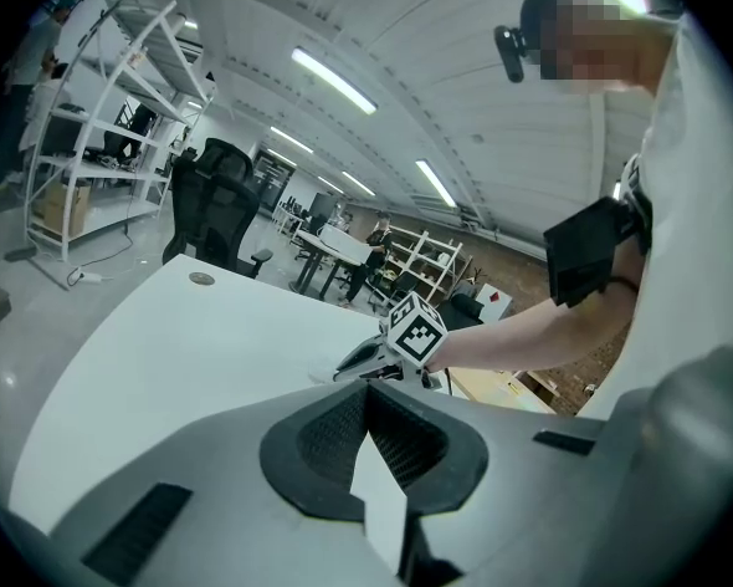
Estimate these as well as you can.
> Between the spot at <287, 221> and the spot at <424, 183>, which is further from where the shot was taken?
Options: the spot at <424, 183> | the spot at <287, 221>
the spot at <287, 221>
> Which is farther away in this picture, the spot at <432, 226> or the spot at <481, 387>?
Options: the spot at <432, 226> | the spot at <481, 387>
the spot at <432, 226>
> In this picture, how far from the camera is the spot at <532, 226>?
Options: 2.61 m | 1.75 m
2.61 m
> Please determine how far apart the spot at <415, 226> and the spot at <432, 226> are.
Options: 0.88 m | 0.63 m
0.63 m
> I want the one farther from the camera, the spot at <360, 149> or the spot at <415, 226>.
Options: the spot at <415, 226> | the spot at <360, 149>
the spot at <415, 226>
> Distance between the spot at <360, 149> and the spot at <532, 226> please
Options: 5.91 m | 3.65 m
3.65 m
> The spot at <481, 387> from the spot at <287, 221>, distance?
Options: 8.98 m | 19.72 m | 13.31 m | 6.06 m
6.06 m
